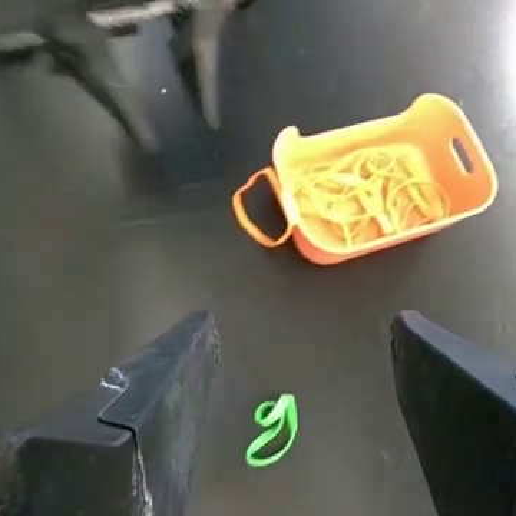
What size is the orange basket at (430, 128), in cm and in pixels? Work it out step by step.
Actual size ≈ 19.3 cm
Opposite edges: (237, 218), (480, 144)
Size in the image = sqrt((480 - 237)^2 + (218 - 144)^2) = 254 px
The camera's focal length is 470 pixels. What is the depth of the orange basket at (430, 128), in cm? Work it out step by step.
Depth = focal length * actual size / size in the image = 470 * 19.3 / 254 = 35.7 cm
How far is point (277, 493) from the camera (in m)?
0.32
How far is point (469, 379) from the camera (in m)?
0.07
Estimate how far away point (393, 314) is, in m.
0.37
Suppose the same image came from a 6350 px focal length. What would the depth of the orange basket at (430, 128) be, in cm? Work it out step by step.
Depth = focal length * actual size / size in the image = 6350 * 19.3 / 254 = 482.5 cm
